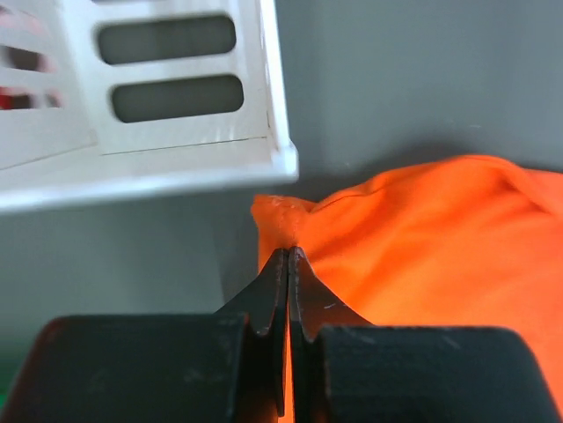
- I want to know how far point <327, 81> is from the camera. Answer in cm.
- Roughly 15.8cm
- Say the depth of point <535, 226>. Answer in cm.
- Roughly 17.7cm
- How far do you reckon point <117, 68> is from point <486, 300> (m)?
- Roughly 0.220m
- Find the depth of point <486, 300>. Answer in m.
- Roughly 0.189m
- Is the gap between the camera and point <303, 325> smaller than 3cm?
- No
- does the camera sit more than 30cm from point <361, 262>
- No
